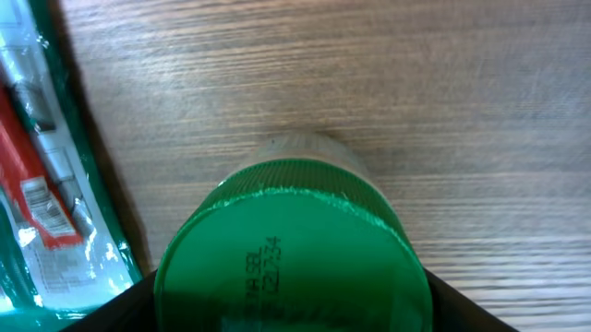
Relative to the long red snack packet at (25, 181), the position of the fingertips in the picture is lower.
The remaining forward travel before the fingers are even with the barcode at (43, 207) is 5.4 cm.
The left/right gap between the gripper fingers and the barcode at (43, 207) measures 12.5 cm to the left.
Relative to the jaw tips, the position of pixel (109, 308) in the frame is lower.
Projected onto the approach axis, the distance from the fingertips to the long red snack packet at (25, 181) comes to 5.5 cm.
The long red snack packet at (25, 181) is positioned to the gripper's left.
